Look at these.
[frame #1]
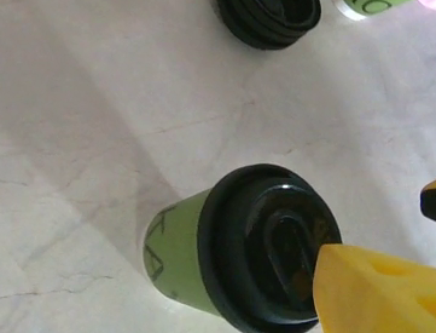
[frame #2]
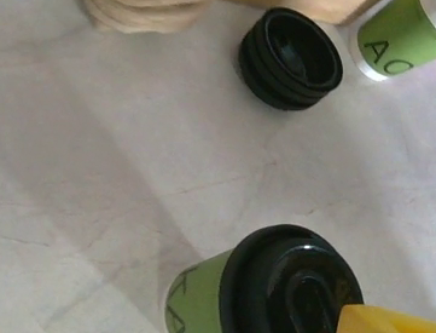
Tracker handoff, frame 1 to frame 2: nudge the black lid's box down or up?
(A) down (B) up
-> A
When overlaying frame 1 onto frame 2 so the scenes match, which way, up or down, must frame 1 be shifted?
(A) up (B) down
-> B
